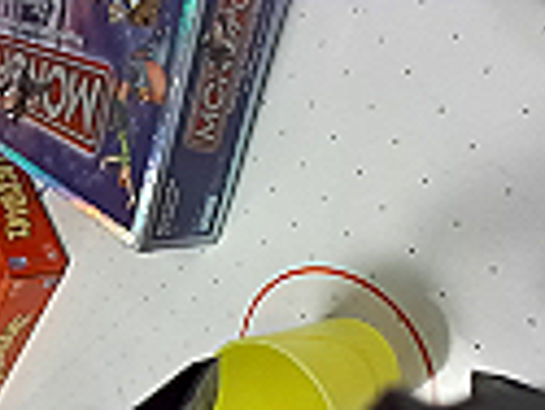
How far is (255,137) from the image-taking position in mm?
257

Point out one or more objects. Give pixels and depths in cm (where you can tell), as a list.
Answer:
- yellow bowl [307,368]: 14.4 cm
- red ring [355,285]

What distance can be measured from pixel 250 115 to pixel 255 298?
0.116m

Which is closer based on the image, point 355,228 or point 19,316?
point 355,228

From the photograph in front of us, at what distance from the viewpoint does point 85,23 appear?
261mm

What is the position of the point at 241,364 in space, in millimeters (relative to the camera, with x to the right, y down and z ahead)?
(-14, 73, 180)

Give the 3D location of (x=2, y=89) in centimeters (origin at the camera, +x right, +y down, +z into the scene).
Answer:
(-23.3, -10.0, 34.6)

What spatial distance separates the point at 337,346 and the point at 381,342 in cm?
3.8

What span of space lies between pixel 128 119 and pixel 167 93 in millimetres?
37

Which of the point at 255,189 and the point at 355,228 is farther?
the point at 255,189

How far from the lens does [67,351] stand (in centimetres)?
39.2

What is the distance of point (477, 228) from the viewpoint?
6.89 inches

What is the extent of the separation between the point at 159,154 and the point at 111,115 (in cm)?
5.4

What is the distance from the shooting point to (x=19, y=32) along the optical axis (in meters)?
0.323

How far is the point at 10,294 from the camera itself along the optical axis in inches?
14.67

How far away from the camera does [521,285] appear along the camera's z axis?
0.164m

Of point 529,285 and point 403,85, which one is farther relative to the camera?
point 403,85

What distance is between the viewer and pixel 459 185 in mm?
180
